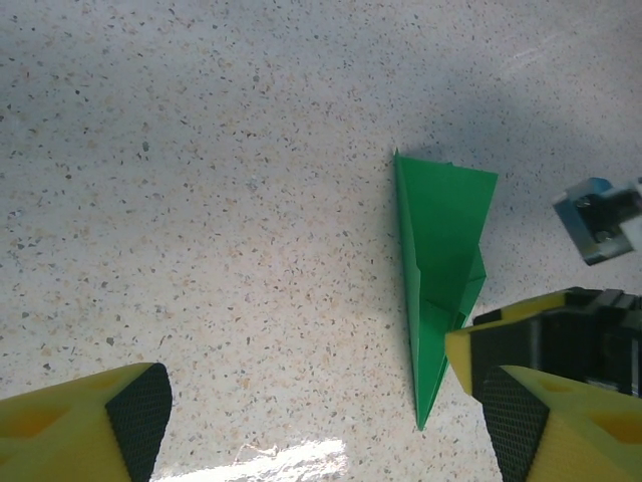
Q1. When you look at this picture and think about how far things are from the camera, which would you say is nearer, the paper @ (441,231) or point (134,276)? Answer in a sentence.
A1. Comparing how far the paper @ (441,231) and point (134,276) are from the camera, the nearer is point (134,276).

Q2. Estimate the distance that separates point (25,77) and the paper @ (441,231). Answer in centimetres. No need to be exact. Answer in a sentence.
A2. The distance of point (25,77) from the paper @ (441,231) is about 27 cm.

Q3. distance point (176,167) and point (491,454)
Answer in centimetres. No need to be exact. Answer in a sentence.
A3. The direct distance between point (176,167) and point (491,454) works out to 33 cm.

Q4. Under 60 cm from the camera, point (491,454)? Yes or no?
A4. yes

